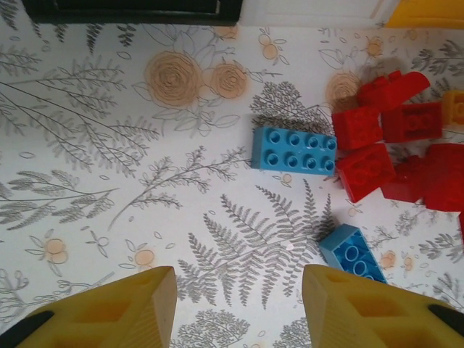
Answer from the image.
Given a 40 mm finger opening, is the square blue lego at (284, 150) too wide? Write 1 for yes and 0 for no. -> 0
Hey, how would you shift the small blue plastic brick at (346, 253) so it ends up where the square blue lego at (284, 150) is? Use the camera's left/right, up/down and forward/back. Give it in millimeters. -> left: 58 mm, up: 85 mm and back: 28 mm
